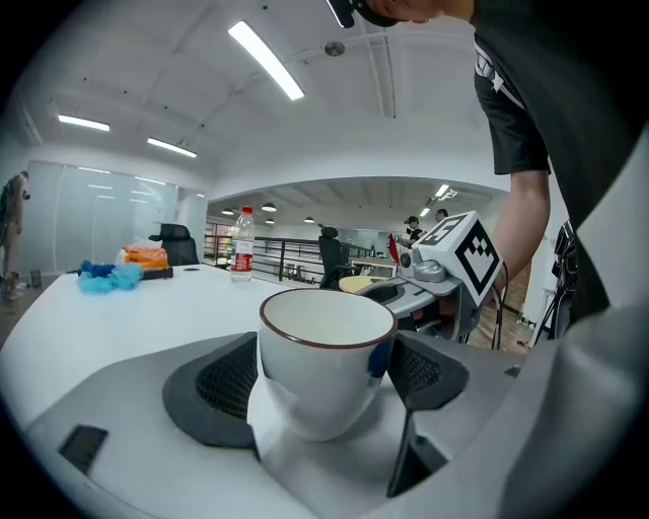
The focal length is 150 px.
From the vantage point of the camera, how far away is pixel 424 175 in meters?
2.028

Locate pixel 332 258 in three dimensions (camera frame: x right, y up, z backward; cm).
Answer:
(6.6, -0.5, -180.1)

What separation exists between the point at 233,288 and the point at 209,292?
0.070 m

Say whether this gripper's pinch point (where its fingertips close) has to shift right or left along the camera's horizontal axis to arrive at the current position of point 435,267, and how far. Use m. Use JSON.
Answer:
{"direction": "right", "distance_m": 0.100}

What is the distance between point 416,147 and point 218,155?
220.71 inches

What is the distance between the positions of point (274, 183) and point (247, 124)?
1.807 meters

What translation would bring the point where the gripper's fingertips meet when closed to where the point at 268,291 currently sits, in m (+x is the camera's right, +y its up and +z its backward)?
(-0.168, -0.037, -0.289)

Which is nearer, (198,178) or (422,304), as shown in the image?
(422,304)

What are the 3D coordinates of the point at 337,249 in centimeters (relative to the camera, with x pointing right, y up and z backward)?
(13.8, 11.3, -197.6)

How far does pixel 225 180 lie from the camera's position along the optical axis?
386.7 cm

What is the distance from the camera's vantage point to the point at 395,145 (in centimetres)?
215.0

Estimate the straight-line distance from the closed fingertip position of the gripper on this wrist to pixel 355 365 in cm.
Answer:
5.9

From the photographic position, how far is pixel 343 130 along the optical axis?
8.088 feet

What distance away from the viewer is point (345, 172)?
2.531 metres

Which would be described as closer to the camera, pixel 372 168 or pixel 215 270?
pixel 215 270

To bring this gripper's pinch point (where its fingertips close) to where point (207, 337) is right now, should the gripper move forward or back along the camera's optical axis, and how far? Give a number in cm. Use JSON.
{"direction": "forward", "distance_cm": 5.9}

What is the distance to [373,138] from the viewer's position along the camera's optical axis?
227.8cm

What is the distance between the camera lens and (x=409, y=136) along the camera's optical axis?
204.2 cm

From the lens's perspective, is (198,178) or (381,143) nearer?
(381,143)

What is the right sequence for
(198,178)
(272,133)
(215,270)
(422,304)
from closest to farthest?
1. (422,304)
2. (215,270)
3. (272,133)
4. (198,178)

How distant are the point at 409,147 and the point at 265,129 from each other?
3.371m

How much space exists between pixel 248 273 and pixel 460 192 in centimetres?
507.7

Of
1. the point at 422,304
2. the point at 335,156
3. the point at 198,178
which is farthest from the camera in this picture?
the point at 198,178

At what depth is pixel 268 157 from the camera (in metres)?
3.191

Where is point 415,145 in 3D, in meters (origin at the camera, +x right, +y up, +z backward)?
(1.499, 1.919, -2.027)

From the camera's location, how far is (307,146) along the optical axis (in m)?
2.779

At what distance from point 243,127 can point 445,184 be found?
15.221 feet
